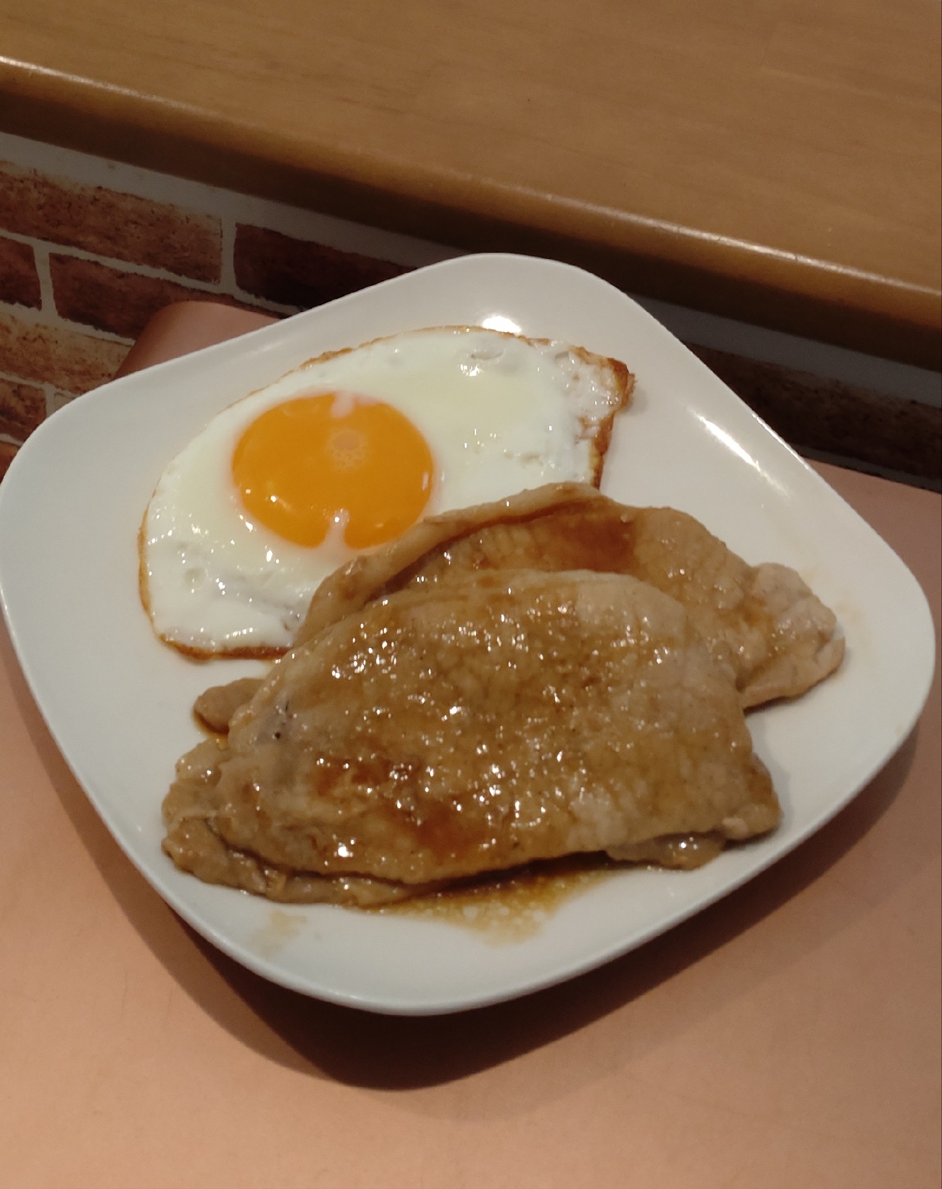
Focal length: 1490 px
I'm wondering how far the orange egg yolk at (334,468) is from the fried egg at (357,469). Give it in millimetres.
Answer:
5
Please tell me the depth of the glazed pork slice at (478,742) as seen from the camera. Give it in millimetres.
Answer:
287
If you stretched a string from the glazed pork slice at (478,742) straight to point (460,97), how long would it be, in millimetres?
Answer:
197
